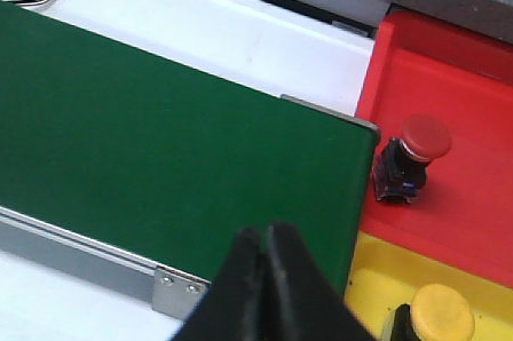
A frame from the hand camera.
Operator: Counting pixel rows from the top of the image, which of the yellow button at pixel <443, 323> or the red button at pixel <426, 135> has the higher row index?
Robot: The yellow button.
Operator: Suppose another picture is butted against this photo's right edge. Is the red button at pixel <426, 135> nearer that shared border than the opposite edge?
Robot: Yes.
